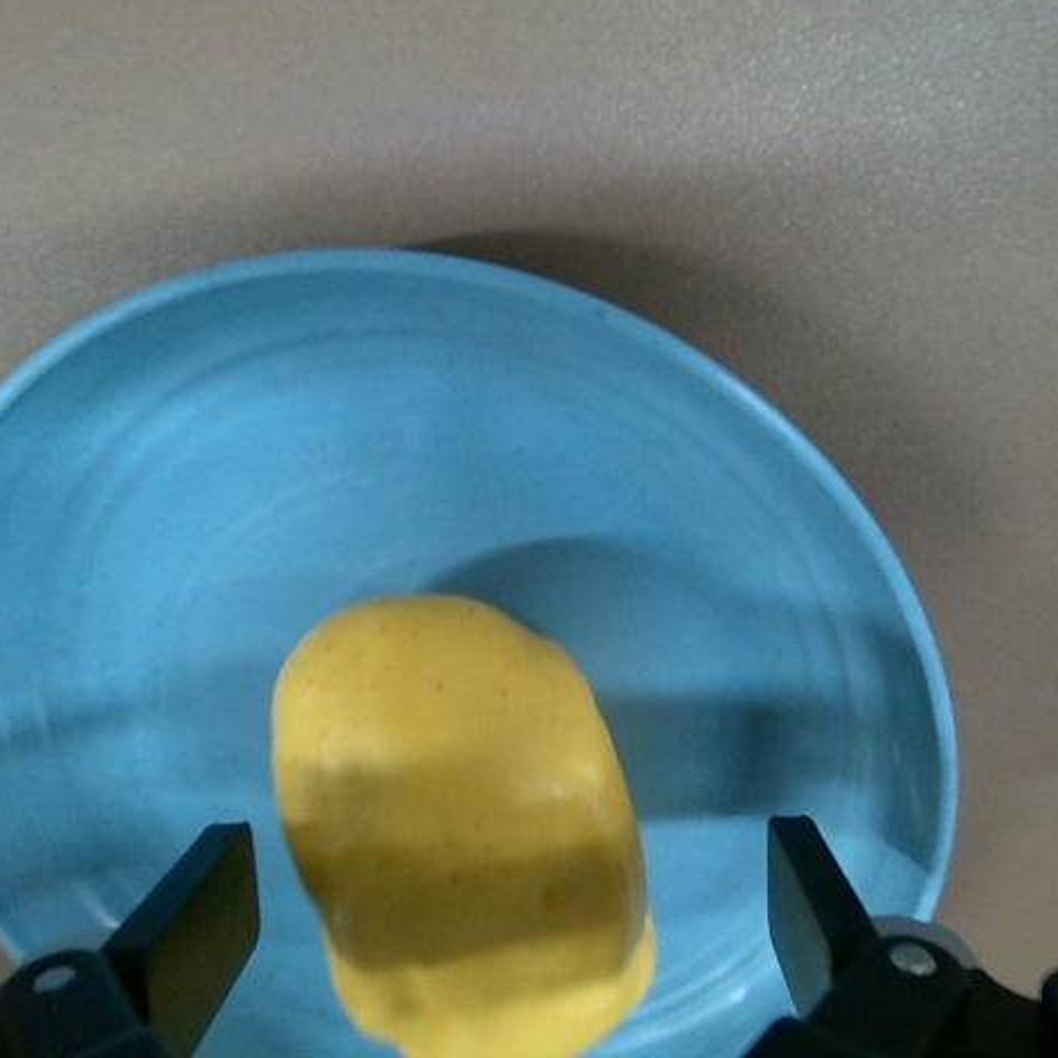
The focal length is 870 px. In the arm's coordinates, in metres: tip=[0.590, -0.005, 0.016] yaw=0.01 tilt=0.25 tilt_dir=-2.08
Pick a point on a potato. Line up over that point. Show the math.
Potato: pixel (458, 816)
Where the gripper would land: (513, 838)
Offset right in the image: about -0.004 m
Offset up in the image: about 0.024 m
Image right, in the arm's axes = (cos(yaw), sin(yaw)) = (cos(0.01), sin(0.01)) = (1.000, 0.010)
Image up, in the arm's axes = (-sin(yaw), cos(yaw)) = (-0.010, 1.000)
Move = offset right * image right + offset up * image up = -0.004 * (1.000, 0.010) + 0.024 * (-0.010, 1.000) = (-0.004, 0.024) m
Goal = tip + move = (0.590, -0.005) + (-0.004, 0.024) = (0.586, 0.019) m
Distance to move = sqrt((-0.004)^2 + 0.024^2) = 0.024 m
Already lined up (within 0.02 m)? 0.024 >= 0.02, so no
